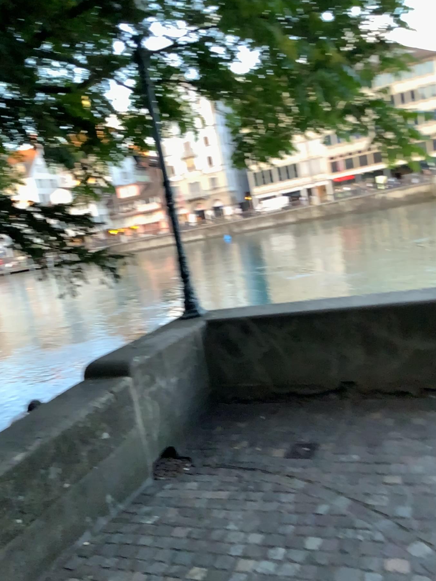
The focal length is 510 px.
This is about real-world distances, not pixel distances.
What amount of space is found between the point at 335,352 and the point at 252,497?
1.49 m

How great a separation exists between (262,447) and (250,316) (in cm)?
117

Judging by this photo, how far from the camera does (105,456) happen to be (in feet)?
10.1

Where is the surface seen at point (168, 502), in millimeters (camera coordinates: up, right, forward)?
(-1284, -301, 3094)

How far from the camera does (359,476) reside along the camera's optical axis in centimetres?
295

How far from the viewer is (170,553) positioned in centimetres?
255

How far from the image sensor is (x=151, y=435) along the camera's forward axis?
3569 mm

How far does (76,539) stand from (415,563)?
5.61ft

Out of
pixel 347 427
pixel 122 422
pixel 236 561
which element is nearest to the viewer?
pixel 236 561

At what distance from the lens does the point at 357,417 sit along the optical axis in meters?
3.70

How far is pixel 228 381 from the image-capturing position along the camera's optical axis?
178 inches

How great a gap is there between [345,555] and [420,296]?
2.08 meters

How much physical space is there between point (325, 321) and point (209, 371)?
1.16 metres

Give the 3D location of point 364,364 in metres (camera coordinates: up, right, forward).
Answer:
(-0.58, 1.14, 3.98)

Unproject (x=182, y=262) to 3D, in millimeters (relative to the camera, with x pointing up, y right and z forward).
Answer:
(254, -324, 4705)

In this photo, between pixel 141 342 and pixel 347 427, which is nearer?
pixel 347 427

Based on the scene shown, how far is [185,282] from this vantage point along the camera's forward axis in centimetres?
473

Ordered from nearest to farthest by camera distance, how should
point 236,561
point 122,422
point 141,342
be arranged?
point 236,561 < point 122,422 < point 141,342

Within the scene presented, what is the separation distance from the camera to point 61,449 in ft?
9.01

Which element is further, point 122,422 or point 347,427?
point 347,427

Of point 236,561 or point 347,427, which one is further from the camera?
point 347,427

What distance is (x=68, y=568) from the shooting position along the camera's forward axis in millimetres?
2553

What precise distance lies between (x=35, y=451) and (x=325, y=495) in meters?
1.57
